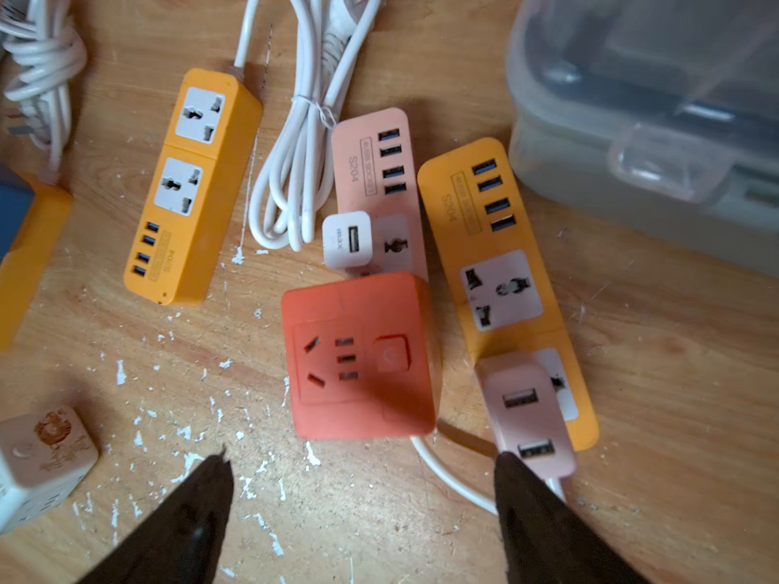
the pink power strip at <371, 140> lateral offset from jaws (mm; positive means right):
+5
forward gap from fingertips along the tool axis to the pink power strip at <371, 140> (mm):
151
up-down alignment to the pink power strip at <371, 140>, tool frame (mm; use signs: + is down):
-72
